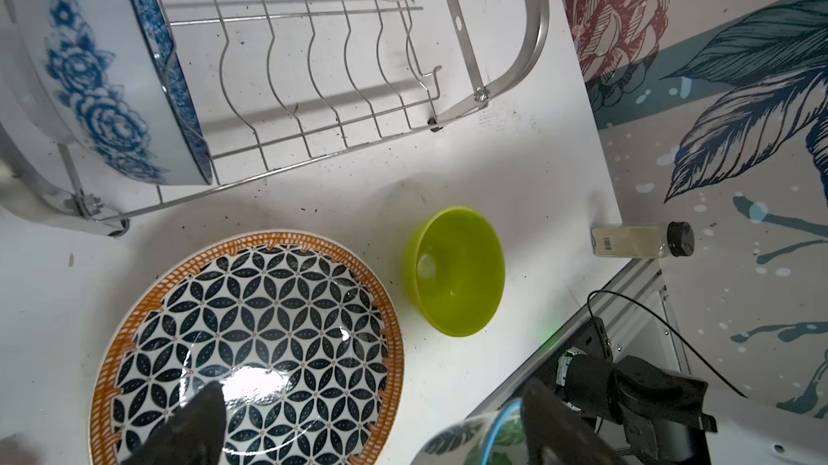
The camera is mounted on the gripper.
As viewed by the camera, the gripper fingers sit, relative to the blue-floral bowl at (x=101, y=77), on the right.
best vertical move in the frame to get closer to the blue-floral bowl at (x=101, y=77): up
